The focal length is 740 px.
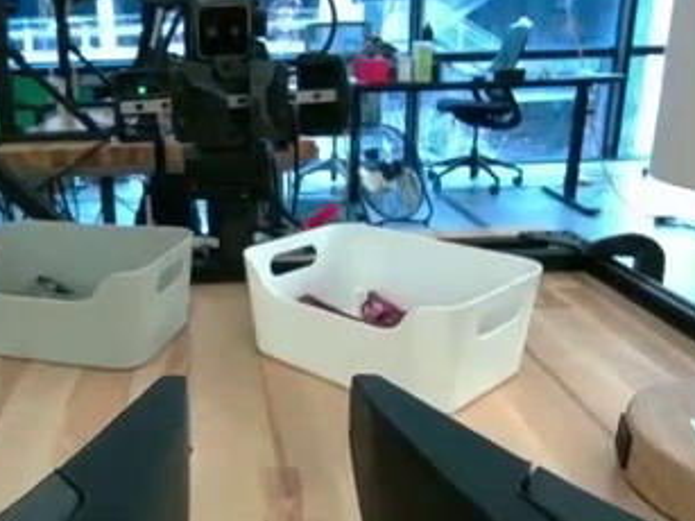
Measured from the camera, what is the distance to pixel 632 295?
739mm

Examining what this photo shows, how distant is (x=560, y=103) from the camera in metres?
4.75

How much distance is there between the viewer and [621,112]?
4815 mm

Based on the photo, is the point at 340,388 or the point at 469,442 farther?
the point at 340,388

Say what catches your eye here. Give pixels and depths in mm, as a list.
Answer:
- white bin (401, 329): 481 mm

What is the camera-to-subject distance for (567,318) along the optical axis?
0.69 metres

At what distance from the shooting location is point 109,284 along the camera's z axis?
516 mm

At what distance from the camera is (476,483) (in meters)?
0.08

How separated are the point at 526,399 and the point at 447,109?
4182mm

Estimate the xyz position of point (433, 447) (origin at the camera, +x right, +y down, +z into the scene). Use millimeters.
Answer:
(10, 22, 87)

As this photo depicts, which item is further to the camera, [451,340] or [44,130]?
[44,130]

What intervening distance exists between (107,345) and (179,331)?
0.10m

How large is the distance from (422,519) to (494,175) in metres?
4.72

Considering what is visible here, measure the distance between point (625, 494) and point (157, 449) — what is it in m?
0.40

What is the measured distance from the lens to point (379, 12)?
14.377ft

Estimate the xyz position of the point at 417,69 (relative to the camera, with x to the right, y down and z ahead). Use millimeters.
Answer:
(360, -1039, 4183)

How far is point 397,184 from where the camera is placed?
415.5cm

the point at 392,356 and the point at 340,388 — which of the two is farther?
the point at 340,388
